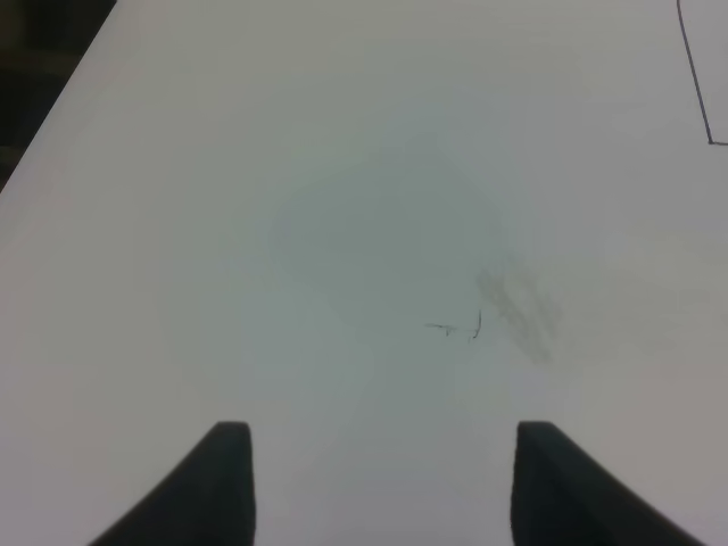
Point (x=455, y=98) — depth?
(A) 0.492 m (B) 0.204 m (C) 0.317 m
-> (A)
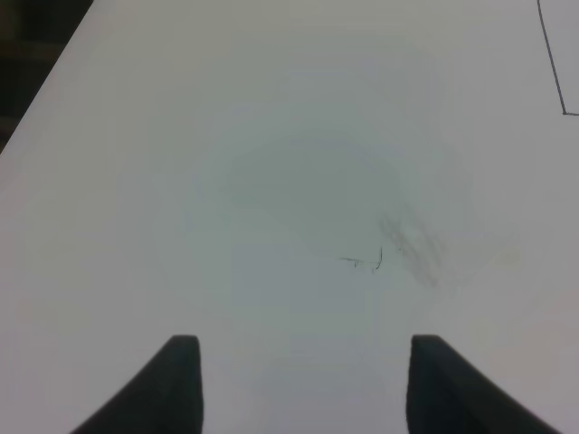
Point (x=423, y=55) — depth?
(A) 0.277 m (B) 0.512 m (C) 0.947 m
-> (B)
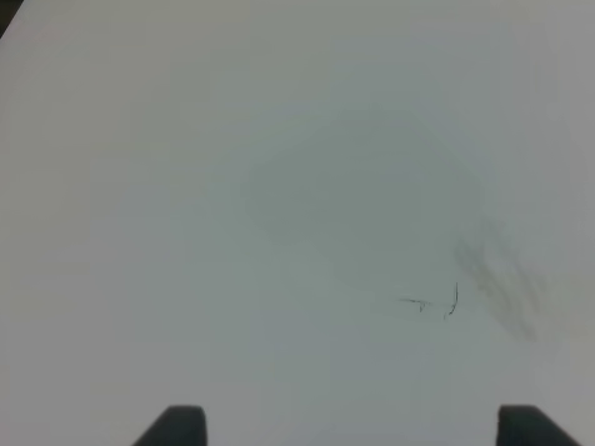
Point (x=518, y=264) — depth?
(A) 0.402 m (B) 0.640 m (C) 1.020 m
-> (A)
